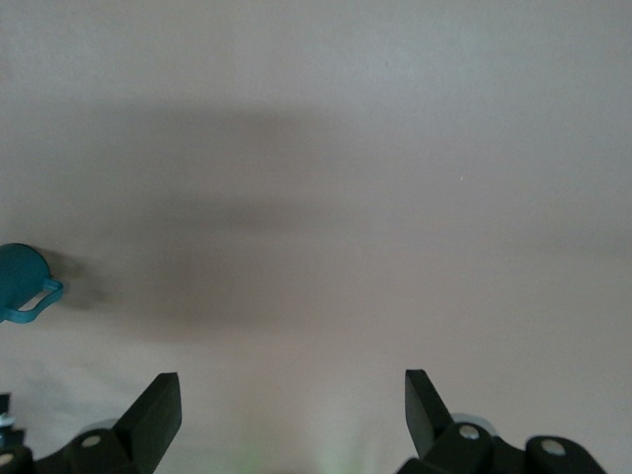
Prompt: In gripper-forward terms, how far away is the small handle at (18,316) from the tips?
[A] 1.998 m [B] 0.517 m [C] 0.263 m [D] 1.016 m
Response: [C] 0.263 m

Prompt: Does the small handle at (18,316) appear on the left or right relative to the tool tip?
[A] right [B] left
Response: [B] left

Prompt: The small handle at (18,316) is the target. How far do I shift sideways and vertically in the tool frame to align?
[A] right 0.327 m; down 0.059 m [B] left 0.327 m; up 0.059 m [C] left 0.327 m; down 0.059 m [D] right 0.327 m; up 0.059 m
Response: [C] left 0.327 m; down 0.059 m

